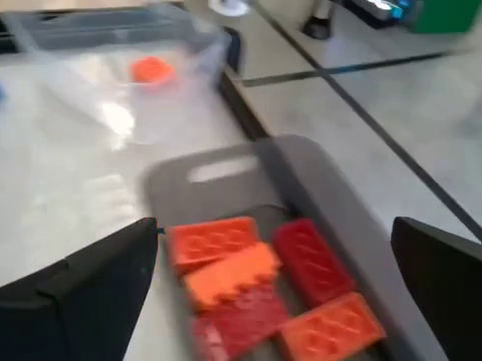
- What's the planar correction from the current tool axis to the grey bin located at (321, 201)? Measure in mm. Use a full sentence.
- To line the gripper up with the grey bin located at (321, 201) in its own frame, it should move 55mm to the right and 53mm down.
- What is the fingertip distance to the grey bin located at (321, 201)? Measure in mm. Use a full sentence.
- Measured from the fingertips, the grey bin located at (321, 201) is 161mm away.
